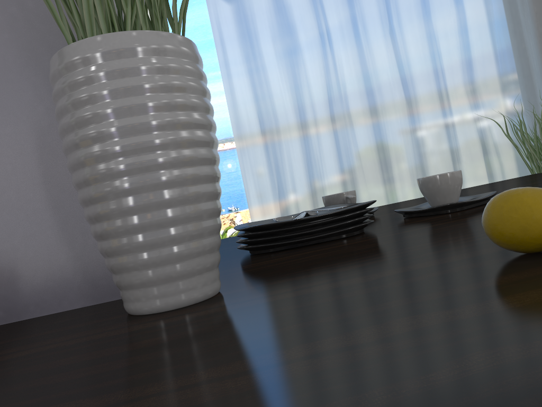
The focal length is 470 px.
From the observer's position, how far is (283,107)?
11.7 feet

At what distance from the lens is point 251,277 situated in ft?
1.72

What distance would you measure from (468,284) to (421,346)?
111 millimetres

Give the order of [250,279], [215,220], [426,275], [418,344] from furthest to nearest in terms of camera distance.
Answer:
1. [250,279]
2. [215,220]
3. [426,275]
4. [418,344]

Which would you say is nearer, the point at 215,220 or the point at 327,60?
the point at 215,220

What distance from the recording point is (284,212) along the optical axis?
354 cm

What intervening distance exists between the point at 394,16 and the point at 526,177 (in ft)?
8.94

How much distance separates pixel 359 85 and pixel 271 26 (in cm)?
80

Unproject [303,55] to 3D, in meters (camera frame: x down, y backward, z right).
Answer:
(-1.14, -3.62, 0.25)

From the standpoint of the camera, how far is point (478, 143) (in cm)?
365

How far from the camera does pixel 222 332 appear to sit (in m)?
0.31

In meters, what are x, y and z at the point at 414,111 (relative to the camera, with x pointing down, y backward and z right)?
(-0.72, -3.68, 1.12)

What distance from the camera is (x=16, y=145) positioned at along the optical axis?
55cm

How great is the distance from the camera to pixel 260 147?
138 inches

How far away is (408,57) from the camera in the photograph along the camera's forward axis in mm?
3690

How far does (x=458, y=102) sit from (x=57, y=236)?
12.1ft

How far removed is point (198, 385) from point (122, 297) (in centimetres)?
25

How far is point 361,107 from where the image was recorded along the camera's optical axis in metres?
3.58

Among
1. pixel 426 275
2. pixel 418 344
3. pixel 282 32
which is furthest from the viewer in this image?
pixel 282 32

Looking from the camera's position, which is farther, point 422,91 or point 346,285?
point 422,91

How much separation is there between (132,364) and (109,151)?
0.62ft

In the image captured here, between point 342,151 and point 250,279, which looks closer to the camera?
point 250,279

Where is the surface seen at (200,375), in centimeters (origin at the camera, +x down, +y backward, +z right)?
(9, -24, -4)
